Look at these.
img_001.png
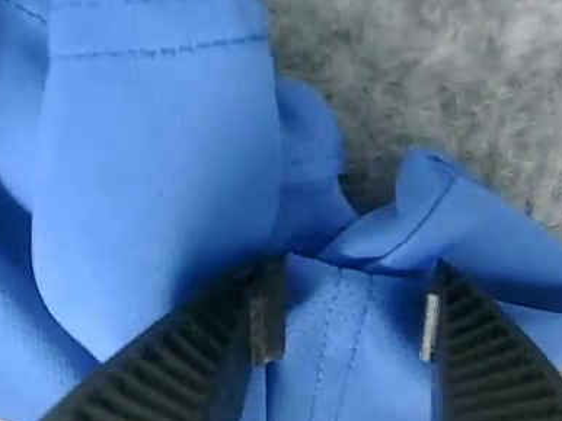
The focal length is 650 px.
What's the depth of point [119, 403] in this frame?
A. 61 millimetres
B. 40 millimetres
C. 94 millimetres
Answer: C
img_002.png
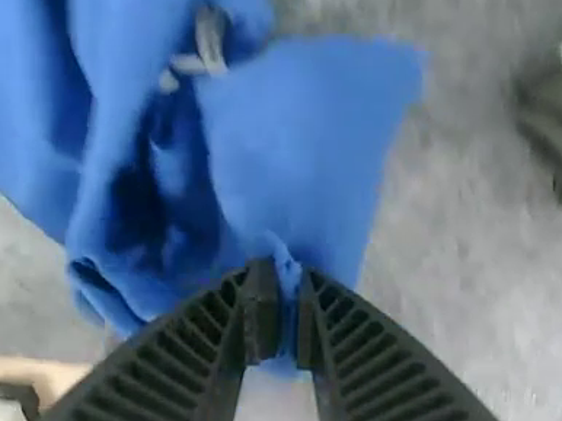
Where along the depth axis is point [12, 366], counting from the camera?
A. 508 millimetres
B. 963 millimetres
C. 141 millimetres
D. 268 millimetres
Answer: D
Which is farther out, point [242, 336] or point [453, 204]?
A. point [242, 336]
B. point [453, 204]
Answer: B
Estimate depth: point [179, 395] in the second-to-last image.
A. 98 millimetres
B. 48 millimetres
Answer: A
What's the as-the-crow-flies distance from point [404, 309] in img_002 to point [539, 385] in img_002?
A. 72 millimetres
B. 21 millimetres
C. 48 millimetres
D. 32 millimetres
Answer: A
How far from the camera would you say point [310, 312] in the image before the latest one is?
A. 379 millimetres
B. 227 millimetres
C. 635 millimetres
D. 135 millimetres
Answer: D
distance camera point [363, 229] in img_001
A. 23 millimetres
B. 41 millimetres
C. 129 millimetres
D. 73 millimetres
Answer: C
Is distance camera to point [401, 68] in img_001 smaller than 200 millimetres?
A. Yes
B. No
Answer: A
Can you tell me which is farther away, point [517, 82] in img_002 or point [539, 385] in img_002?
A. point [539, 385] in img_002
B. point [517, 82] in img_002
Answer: A
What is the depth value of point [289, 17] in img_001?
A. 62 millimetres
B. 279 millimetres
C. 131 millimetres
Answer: C
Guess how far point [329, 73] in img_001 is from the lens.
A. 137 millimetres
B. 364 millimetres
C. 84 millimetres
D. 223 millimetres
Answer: A
